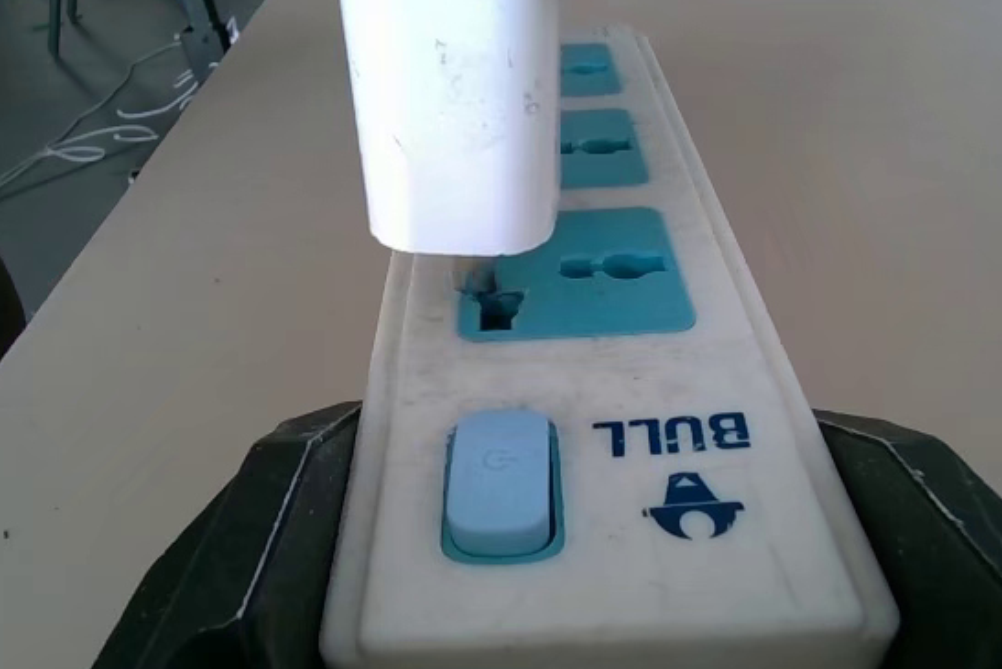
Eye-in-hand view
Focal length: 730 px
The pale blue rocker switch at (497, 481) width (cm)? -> My estimate is 1.1 centimetres.
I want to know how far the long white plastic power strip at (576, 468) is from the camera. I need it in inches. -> 3.2 inches.
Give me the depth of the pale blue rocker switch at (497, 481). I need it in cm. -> That's 7.6 centimetres.
